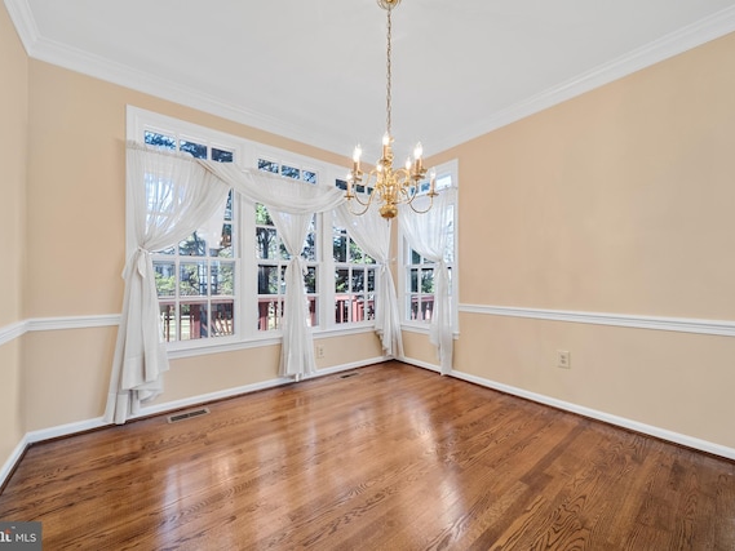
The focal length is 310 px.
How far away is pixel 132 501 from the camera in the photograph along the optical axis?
5.48 ft

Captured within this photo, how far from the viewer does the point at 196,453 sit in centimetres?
212

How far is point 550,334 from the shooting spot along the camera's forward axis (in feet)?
9.54

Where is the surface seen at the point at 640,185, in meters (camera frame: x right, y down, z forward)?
(2.07, -0.69, 2.39)

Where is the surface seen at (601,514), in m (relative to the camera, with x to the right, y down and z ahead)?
(1.18, 1.21, 1.59)

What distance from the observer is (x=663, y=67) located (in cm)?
230

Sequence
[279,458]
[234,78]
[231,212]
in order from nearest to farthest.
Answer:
[279,458] < [234,78] < [231,212]

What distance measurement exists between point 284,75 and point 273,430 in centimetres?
290

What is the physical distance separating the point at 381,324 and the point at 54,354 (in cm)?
315

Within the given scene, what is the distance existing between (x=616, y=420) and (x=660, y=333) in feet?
2.51

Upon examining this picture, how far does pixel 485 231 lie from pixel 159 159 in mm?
3190

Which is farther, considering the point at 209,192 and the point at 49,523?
the point at 209,192

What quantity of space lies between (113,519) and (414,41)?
132 inches

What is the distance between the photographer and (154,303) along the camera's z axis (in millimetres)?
2574

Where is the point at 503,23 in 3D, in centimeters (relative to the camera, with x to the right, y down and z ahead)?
(90, -167, 208)

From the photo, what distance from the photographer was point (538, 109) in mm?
2978

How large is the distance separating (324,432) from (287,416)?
1.52 feet

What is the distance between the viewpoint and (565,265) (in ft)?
9.25

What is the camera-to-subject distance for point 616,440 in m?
2.29

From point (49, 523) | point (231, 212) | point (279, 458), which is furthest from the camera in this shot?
point (231, 212)

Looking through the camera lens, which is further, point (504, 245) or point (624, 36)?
point (504, 245)

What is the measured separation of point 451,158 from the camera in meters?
3.76

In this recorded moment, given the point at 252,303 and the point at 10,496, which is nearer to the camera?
the point at 10,496
